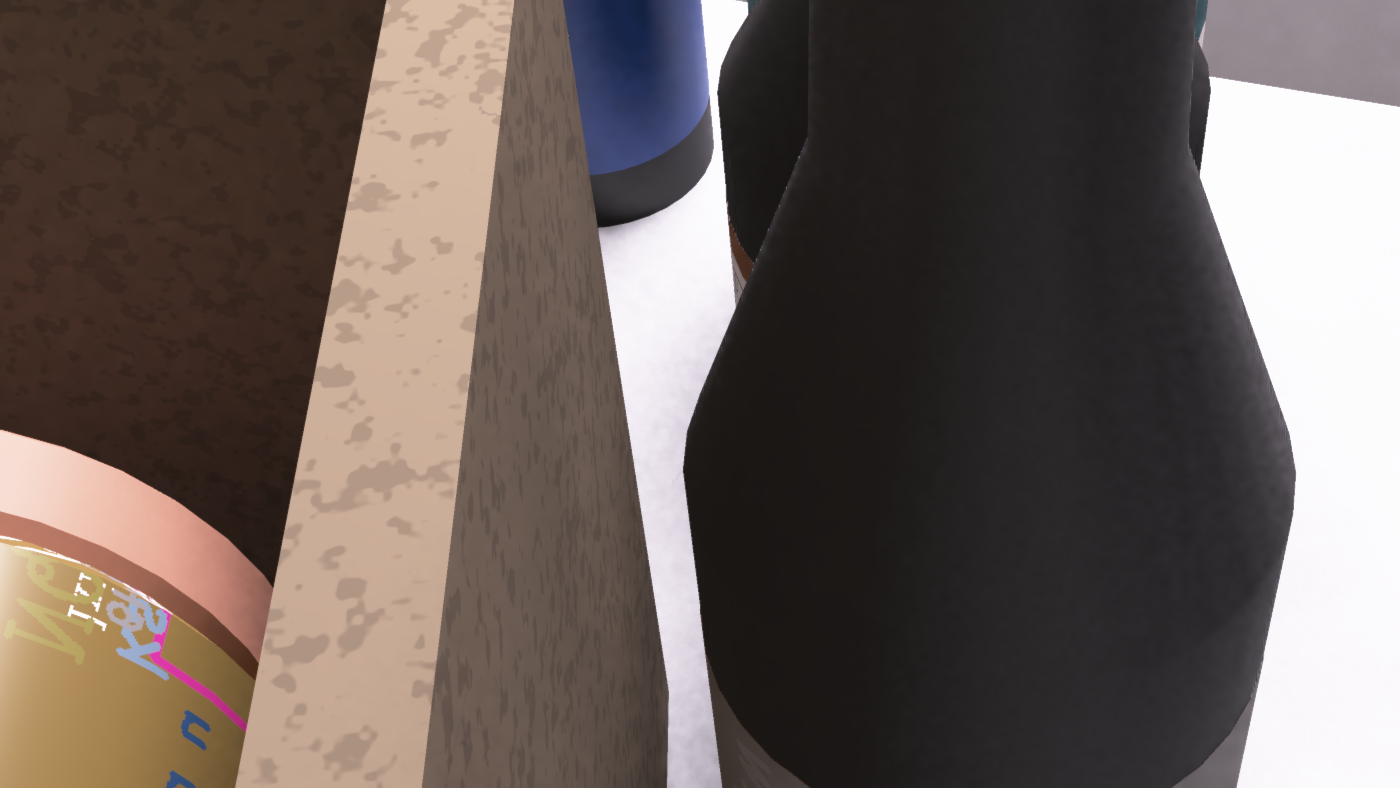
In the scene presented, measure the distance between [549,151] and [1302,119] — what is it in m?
0.27

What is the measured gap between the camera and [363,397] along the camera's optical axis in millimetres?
166

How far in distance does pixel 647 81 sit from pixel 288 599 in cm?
27.3

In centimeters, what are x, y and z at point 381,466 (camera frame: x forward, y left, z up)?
(16.0, 2.5, -0.6)

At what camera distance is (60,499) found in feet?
0.71

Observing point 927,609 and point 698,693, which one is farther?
point 698,693

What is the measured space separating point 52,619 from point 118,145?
0.07 meters

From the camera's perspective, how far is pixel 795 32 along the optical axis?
0.815 feet

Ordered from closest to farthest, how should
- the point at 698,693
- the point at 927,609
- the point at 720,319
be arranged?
the point at 927,609
the point at 698,693
the point at 720,319

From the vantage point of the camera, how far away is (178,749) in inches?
8.10

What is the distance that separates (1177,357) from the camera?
0.17 meters

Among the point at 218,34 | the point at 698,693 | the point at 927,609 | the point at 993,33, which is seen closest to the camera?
the point at 993,33

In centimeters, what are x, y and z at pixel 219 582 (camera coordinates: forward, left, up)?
(22.8, 5.5, -2.1)

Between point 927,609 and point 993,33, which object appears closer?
point 993,33

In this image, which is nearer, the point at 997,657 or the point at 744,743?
the point at 997,657

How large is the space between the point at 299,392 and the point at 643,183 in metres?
0.17

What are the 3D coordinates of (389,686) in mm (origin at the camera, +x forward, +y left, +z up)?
(145, 23, -21)

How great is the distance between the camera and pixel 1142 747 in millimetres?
189

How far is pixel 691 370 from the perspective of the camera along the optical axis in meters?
0.40

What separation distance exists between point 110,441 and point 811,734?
0.13m

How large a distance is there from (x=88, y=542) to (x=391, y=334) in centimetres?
6.4

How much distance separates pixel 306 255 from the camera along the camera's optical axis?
0.845 ft

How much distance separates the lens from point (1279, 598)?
35.3 centimetres
